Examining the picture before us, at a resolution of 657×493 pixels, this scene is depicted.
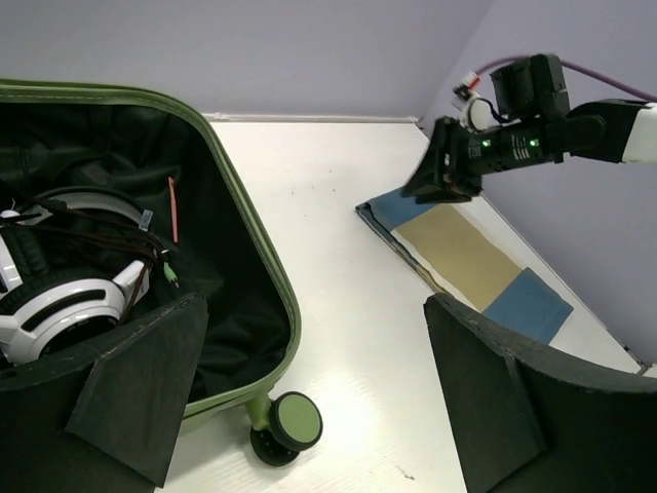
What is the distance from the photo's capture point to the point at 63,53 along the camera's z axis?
560mm

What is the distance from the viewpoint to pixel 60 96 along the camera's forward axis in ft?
1.530

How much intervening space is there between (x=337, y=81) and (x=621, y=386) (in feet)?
2.830

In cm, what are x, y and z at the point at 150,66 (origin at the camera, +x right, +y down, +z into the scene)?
(-28.7, -29.5, 63.0)

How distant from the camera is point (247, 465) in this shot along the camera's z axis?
1.253ft

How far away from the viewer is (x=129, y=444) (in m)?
0.093

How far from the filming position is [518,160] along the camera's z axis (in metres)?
0.487

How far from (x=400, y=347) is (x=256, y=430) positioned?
0.233m

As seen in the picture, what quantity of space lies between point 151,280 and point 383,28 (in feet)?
2.172

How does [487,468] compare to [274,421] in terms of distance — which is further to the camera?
[274,421]

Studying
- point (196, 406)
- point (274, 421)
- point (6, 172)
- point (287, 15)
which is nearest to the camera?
point (196, 406)

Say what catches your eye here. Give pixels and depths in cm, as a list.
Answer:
- green-and-black caster wheel (282, 421): 36.6 cm

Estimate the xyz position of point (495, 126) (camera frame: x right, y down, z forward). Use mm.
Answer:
(210, -161, 513)

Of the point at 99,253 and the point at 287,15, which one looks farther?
the point at 287,15

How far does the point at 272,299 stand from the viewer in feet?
1.351

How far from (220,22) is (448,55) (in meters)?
0.546

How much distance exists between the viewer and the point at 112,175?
0.505 metres

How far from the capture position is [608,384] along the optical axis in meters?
0.061
